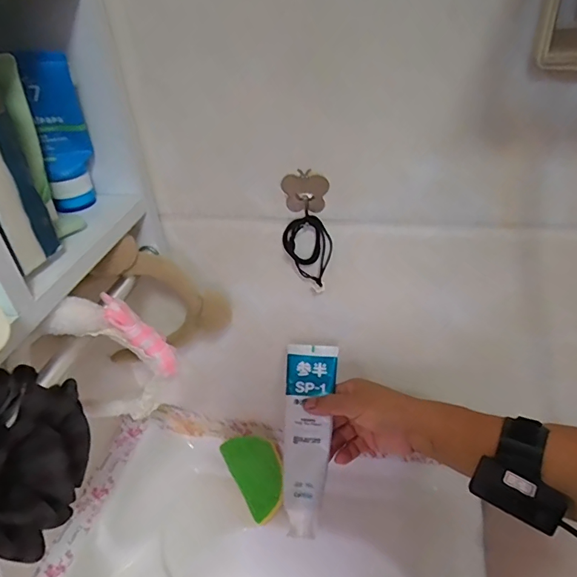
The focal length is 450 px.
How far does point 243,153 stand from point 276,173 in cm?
3.5

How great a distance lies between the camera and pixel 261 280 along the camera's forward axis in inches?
19.53

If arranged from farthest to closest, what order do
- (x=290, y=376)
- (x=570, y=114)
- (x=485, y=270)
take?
(x=290, y=376) > (x=485, y=270) > (x=570, y=114)

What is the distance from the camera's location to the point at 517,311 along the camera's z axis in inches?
18.25

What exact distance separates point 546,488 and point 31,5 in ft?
1.881

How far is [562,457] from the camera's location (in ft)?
1.264

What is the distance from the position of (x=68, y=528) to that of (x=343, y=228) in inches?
18.10

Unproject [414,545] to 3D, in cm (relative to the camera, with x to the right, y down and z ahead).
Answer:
(16.0, 32.6, 56.6)

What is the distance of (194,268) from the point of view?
49.9 cm

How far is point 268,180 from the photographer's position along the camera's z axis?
1.398ft

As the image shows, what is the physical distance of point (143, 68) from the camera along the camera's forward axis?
1.268 ft

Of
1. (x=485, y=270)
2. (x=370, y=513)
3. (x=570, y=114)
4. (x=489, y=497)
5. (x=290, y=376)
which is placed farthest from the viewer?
(x=370, y=513)

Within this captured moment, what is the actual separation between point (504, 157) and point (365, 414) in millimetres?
277

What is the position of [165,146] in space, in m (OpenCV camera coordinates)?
(-0.118, -0.136, 0.425)

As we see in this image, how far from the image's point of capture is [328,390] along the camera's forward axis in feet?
1.639

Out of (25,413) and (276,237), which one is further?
(276,237)

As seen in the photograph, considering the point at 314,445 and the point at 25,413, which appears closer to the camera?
the point at 25,413

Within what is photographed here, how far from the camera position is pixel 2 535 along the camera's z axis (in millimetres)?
242

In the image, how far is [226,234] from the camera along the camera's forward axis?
47.1 cm

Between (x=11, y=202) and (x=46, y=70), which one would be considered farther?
(x=46, y=70)

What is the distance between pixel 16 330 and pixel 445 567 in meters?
0.546

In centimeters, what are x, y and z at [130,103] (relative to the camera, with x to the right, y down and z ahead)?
(-14.4, -16.8, 40.4)

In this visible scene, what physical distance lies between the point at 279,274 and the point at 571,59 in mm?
308
